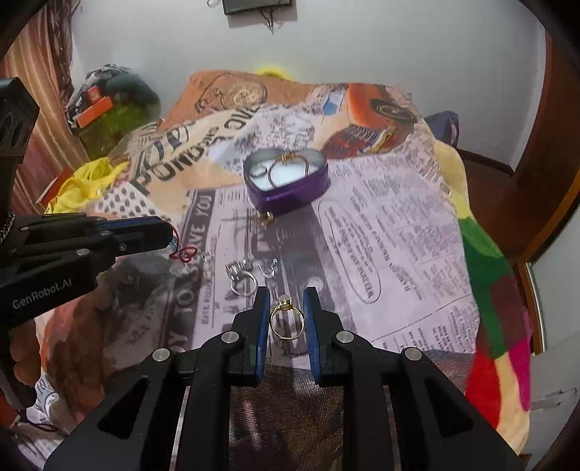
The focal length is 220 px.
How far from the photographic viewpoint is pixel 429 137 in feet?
1.21

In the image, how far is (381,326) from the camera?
0.441 feet

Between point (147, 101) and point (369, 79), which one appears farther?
point (147, 101)

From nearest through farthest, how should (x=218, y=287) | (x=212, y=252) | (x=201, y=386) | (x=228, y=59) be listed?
(x=201, y=386)
(x=218, y=287)
(x=212, y=252)
(x=228, y=59)

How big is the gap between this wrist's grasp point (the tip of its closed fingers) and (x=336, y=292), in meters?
0.05

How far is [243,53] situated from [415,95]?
1.11 meters

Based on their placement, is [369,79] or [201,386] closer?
[201,386]

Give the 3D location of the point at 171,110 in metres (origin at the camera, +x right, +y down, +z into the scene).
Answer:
(-0.358, -0.417, 0.569)

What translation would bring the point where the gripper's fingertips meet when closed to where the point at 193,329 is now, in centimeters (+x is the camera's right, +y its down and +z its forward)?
(-6.5, 2.7, 1.3)

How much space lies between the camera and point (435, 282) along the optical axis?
151 mm

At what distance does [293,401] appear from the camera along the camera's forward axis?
10.7 centimetres

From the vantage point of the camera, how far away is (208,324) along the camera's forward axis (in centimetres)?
14.6

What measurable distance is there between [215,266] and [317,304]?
115 mm

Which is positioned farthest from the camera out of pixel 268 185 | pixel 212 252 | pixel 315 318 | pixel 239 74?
pixel 239 74

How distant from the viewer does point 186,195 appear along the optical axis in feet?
0.86

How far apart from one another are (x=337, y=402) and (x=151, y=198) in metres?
0.28

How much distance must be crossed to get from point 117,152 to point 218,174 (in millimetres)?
1032

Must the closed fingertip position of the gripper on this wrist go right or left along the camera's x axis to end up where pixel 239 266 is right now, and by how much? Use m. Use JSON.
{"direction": "left", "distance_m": 0.038}

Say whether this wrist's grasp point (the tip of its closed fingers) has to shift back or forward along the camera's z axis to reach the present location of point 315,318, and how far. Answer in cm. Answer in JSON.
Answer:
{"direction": "back", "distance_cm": 3.8}

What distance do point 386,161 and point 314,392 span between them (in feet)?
0.95

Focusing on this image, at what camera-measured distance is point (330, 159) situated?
0.30 metres

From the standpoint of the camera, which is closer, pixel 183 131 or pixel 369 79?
pixel 183 131

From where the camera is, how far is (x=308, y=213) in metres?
0.23

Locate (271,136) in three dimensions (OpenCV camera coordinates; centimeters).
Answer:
(-1.8, -16.6, 33.2)

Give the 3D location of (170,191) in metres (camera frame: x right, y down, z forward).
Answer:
(-0.142, -0.062, 0.255)

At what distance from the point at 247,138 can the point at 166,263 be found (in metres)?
0.23

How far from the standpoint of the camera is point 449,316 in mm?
126
